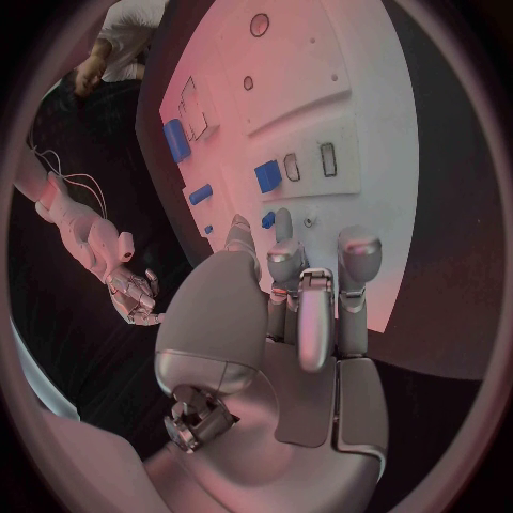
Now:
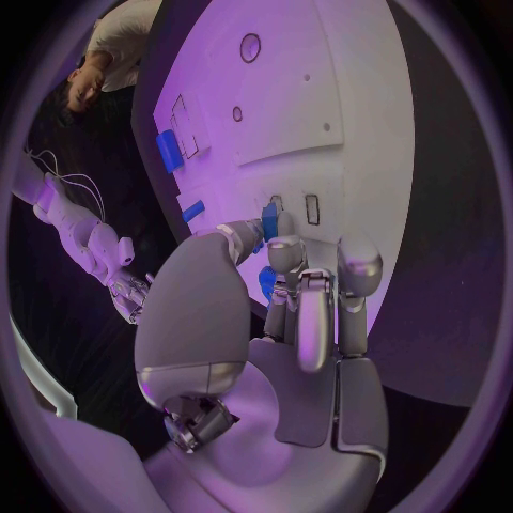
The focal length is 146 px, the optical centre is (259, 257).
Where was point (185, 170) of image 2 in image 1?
[192, 157]
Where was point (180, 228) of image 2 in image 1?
[184, 228]
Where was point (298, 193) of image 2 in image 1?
[313, 146]
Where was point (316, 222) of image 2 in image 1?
[334, 173]
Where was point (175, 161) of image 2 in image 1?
[182, 150]
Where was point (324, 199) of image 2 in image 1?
[340, 145]
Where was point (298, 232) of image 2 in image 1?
[315, 190]
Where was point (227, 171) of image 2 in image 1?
[236, 145]
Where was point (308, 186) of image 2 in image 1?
[322, 135]
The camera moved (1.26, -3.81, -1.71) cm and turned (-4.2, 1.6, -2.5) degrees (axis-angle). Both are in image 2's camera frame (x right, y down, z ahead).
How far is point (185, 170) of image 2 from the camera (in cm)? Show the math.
Same point in image 1: (192, 157)
Lens distortion: too large to triangulate
Depth by eye: about 22.7 cm
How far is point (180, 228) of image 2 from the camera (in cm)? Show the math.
Same point in image 1: (184, 228)
Lens distortion: too large to triangulate
Depth by eye: about 42.2 cm
